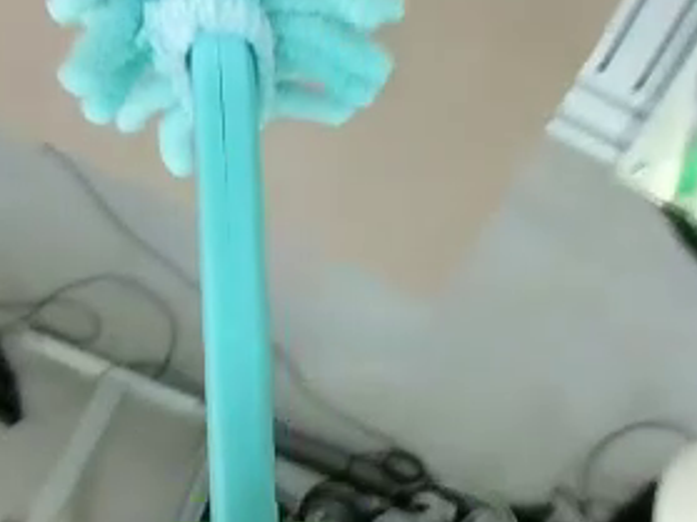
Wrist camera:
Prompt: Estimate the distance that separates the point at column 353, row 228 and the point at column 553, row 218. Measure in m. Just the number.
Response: 1.05

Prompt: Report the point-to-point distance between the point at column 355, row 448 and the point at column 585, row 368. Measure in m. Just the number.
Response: 0.58

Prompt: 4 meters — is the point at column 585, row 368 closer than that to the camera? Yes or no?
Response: Yes

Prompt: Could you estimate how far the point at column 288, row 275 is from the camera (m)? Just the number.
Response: 1.77

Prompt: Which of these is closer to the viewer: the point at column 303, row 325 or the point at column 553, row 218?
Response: point at column 553, row 218

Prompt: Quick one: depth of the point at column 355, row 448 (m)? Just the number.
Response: 2.05

